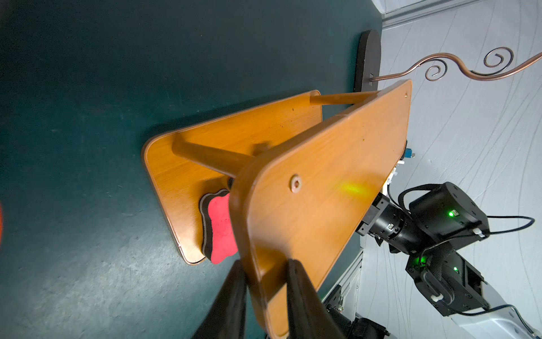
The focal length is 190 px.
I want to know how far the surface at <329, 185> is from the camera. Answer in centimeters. ~11.3 centimeters
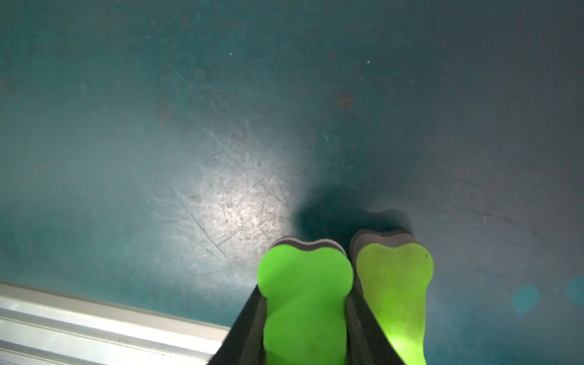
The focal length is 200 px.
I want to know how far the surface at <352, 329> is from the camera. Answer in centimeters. ~7.2 centimeters
